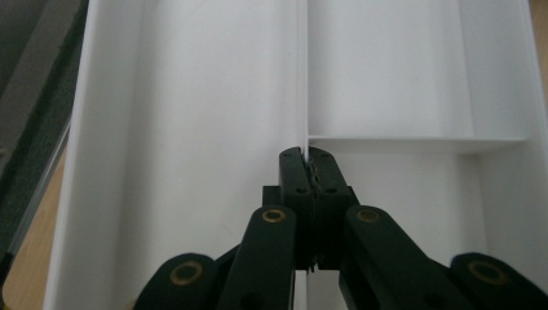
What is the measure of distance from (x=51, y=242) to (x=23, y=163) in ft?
3.528

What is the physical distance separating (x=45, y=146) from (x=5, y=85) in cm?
39.3

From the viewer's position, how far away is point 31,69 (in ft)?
4.100

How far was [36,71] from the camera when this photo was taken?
1.241 meters

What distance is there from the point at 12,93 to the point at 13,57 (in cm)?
17.9

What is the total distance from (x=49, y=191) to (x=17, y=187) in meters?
1.049

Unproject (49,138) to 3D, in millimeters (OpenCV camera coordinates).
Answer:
(-940, -68, 1163)

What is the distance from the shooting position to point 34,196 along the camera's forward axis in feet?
3.692

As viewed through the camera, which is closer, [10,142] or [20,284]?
[20,284]

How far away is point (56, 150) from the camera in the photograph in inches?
45.12

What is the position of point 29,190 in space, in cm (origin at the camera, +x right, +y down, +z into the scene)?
(-100.1, 14.4, 113.5)

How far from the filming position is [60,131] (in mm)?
1160

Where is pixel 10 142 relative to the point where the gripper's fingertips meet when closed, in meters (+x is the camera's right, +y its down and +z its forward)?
(-1.141, -0.061, 1.082)

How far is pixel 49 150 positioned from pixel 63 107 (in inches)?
7.37

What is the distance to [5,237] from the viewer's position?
1113 mm

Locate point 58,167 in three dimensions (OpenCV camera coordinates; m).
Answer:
(-0.317, 0.018, 0.409)

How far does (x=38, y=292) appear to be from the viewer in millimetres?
375

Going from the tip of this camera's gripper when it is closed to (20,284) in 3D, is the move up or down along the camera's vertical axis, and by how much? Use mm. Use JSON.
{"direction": "down", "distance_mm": 170}

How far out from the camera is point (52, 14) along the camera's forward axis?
1285 mm

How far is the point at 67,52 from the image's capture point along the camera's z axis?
1.227 meters

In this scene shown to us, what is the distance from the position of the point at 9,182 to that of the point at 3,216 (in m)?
0.136
